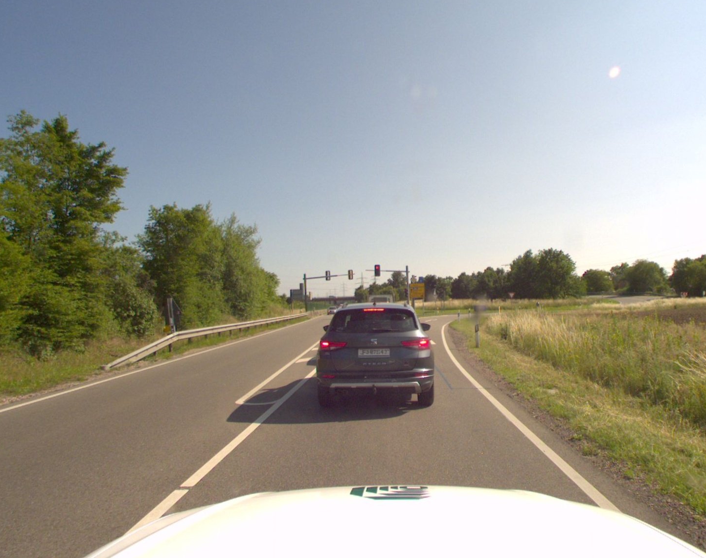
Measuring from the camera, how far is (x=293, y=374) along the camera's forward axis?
1105 cm

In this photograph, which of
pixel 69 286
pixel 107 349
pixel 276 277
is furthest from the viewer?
pixel 276 277

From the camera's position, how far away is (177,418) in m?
6.78

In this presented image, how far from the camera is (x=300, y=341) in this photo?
21.7 m

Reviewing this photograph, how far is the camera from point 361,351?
6.75 metres

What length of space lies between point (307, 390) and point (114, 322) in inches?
528

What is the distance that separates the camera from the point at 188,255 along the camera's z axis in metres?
27.0

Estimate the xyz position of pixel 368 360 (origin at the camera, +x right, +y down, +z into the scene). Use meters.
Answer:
(0.24, 1.15, 6.68)

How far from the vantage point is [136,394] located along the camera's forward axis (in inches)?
350

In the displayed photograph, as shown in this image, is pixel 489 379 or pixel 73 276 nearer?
pixel 489 379

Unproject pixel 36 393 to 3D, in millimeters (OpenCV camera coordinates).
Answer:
(-6242, 2268, 9749)

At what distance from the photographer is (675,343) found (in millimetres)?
9579

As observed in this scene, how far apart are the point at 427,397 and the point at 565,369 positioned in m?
5.90

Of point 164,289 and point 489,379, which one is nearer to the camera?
point 489,379

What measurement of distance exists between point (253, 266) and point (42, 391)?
3109 cm

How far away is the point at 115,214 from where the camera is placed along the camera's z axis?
1808 centimetres

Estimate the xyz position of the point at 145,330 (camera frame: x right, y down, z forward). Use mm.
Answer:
(-8618, 2167, 20368)

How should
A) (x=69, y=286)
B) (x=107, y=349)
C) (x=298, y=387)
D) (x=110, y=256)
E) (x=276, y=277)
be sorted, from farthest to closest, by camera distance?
(x=276, y=277), (x=110, y=256), (x=107, y=349), (x=69, y=286), (x=298, y=387)

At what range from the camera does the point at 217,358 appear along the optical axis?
15064 mm

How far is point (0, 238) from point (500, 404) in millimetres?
12504

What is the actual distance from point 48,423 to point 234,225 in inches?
1315

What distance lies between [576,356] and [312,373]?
21.0ft
